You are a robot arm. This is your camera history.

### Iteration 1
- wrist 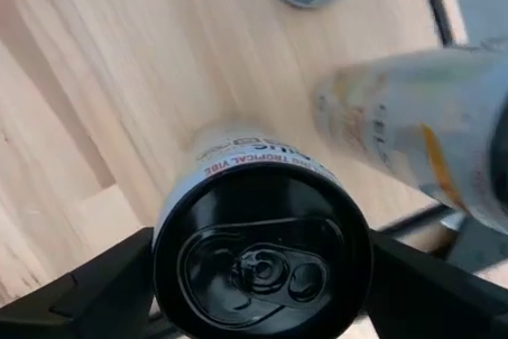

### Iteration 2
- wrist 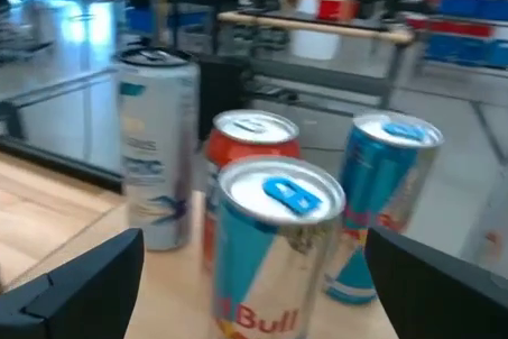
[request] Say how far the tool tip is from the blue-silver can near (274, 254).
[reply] 0.040 meters.
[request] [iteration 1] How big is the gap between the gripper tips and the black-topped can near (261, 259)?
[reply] 0.017 meters.
